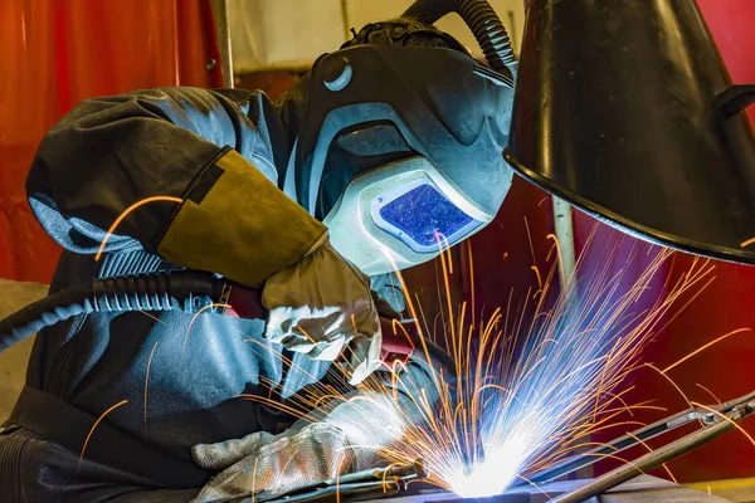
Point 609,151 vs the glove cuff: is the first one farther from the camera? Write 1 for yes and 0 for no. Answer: 0
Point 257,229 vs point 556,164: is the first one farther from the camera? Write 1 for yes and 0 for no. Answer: 1
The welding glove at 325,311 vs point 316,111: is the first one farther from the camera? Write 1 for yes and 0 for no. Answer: 0
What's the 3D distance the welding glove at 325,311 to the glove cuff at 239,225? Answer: It comes to 104 millimetres.
